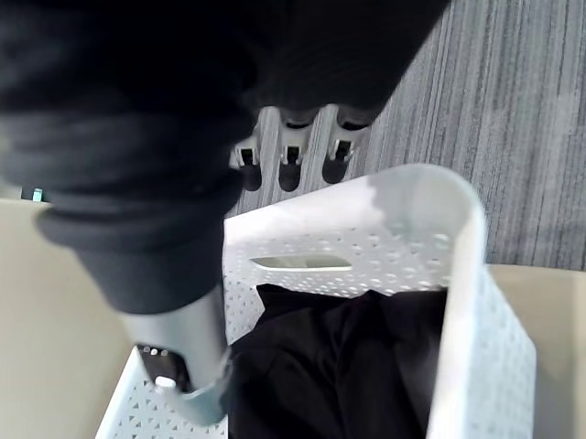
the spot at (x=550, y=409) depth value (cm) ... 18.6
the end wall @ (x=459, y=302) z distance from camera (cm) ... 13.0
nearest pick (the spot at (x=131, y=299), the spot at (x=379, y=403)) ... spot at (x=131, y=299)
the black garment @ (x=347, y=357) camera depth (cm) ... 19.1
